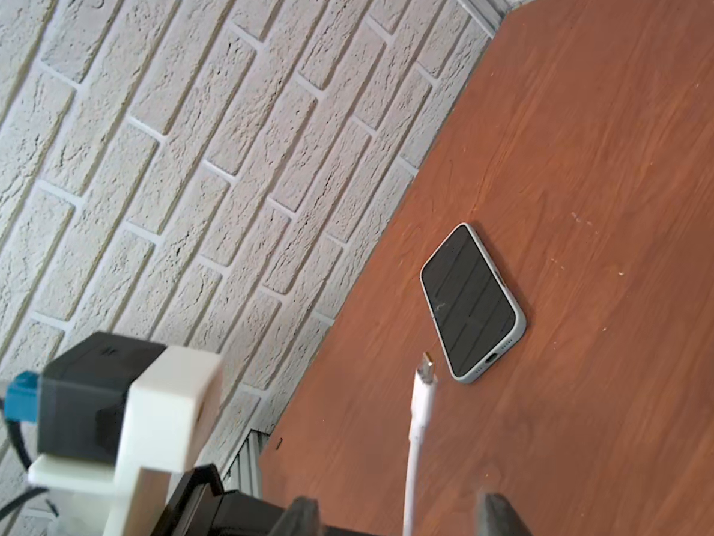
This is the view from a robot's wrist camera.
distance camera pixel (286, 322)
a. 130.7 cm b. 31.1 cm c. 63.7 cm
c
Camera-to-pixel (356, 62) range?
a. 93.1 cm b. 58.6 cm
b
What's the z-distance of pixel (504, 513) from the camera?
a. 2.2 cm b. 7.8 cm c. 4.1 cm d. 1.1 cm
b
